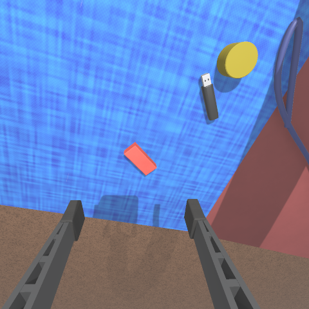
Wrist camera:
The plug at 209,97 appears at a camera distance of 20.1 cm.
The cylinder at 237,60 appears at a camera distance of 17.6 cm.
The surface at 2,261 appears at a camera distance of 165.8 cm.
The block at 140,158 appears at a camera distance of 22.9 cm.
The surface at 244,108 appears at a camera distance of 22.4 cm.
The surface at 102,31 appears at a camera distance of 16.7 cm.
